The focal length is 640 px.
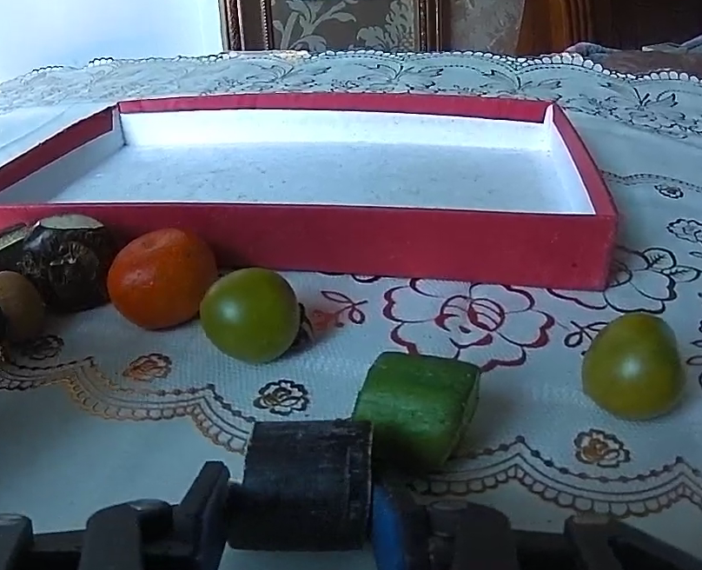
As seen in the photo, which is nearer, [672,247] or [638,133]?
[672,247]

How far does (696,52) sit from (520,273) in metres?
1.291

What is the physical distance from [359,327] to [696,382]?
5.16 inches

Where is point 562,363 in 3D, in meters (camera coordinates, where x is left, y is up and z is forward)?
(-0.077, -0.028, 0.224)

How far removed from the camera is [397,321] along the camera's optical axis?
0.252 metres

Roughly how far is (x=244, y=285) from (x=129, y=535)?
0.146 m

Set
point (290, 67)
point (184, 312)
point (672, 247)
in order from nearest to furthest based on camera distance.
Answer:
point (184, 312) → point (672, 247) → point (290, 67)

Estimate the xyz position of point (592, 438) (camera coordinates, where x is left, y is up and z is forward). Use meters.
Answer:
(-0.077, -0.048, 0.192)

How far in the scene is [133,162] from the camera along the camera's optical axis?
426 mm

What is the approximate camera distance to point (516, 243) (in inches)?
10.12

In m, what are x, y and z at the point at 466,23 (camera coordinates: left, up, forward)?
(-0.239, 0.530, 1.228)

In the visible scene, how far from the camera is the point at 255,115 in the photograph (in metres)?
0.440

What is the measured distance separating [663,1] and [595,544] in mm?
1578

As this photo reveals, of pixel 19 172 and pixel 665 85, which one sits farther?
pixel 665 85

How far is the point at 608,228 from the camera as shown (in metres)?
0.248

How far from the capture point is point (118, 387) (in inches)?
8.58

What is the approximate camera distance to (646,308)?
0.252 meters

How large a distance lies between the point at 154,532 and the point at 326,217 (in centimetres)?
18.2

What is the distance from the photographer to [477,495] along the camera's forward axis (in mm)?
174

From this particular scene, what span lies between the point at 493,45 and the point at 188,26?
64.4 centimetres

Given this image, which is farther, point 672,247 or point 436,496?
point 672,247

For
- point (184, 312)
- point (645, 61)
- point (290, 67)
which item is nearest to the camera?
point (184, 312)

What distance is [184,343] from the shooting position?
0.792 ft
